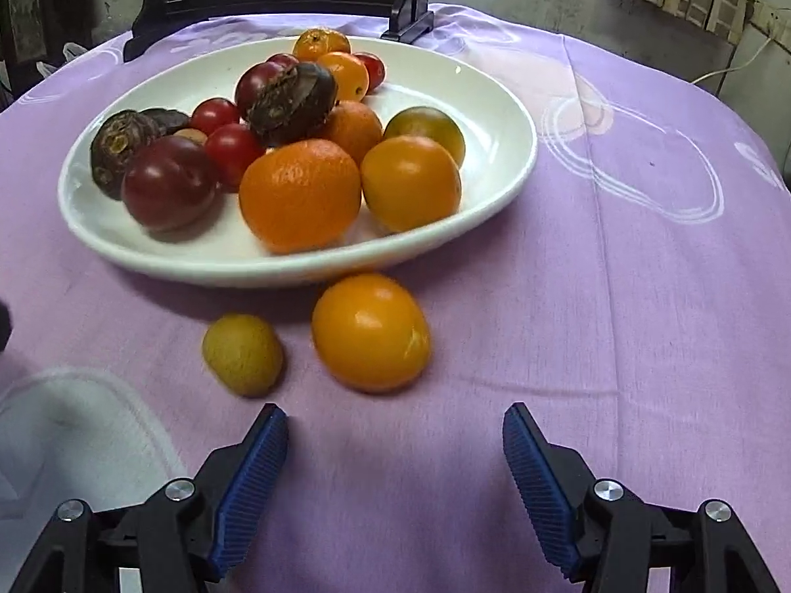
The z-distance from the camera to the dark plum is 133 mm.
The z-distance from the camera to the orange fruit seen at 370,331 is 116 mm.
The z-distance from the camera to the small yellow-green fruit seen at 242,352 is 117 mm.
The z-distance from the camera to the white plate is 207 mm.
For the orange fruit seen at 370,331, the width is 34 mm.
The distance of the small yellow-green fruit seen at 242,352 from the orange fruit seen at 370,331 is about 40 mm.
